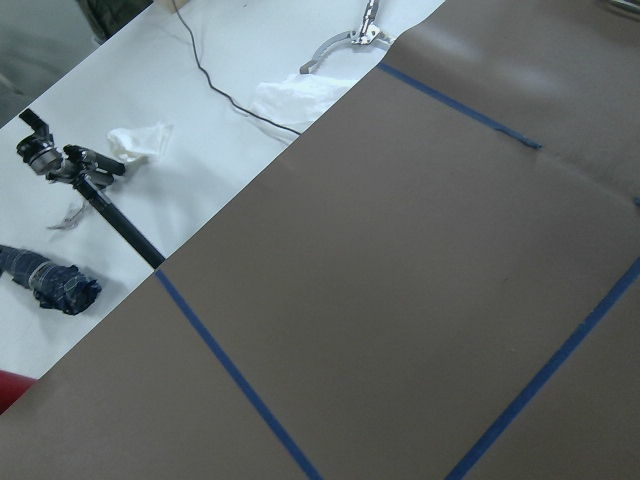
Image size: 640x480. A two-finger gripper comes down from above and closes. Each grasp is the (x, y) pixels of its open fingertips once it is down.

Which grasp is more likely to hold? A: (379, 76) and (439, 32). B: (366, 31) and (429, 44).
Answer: A

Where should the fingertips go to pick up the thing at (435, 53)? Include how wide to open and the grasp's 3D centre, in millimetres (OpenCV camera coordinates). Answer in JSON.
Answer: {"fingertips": [[386, 74], [439, 42]], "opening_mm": 72, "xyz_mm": [107, -214, 541]}

